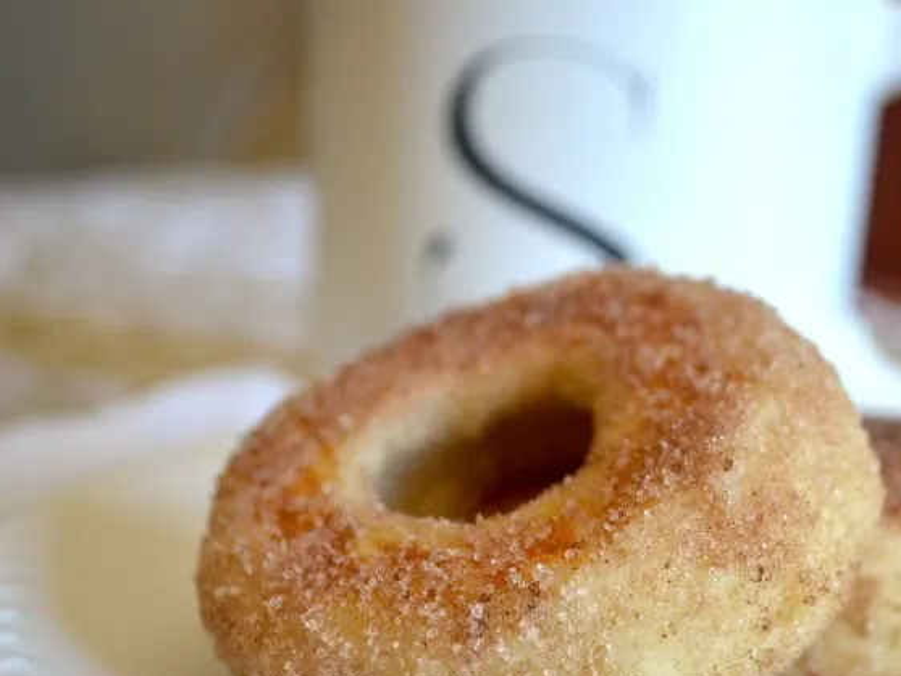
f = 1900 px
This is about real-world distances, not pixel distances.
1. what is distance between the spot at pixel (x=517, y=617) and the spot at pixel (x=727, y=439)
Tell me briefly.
About 32 millimeters.
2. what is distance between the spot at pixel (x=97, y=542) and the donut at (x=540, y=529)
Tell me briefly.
About 76 millimeters.
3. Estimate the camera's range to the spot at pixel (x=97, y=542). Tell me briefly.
That's 253 millimeters.
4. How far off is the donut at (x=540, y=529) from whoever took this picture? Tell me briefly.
Roughly 208 millimeters.
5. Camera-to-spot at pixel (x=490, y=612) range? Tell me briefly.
Roughly 200 millimeters from the viewpoint.
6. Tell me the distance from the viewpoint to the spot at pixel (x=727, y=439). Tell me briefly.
I'd say 211 millimeters.
